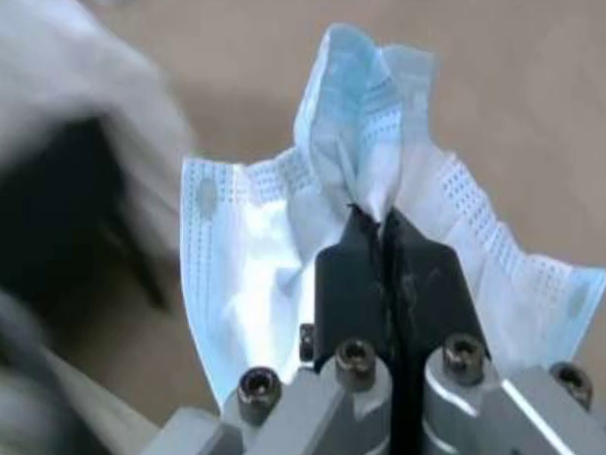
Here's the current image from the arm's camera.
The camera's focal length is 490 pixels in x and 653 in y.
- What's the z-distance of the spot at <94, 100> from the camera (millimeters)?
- From the lens, the spot at <94, 100> is about 731 millimeters away.
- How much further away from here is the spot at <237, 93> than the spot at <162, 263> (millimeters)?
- The depth of the spot at <237, 93> exceeds that of the spot at <162, 263> by 342 millimeters.
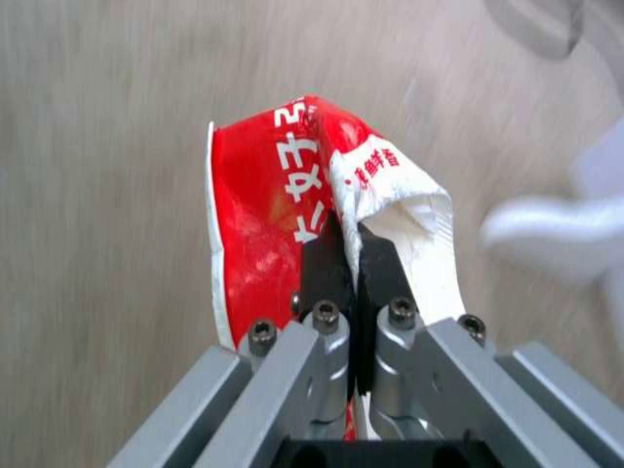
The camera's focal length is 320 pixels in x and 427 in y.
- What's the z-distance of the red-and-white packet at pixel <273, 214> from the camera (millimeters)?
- From the lens, the red-and-white packet at pixel <273, 214> is about 145 millimeters away.
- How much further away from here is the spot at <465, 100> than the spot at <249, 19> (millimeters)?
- The depth of the spot at <465, 100> exceeds that of the spot at <249, 19> by 76 millimeters.
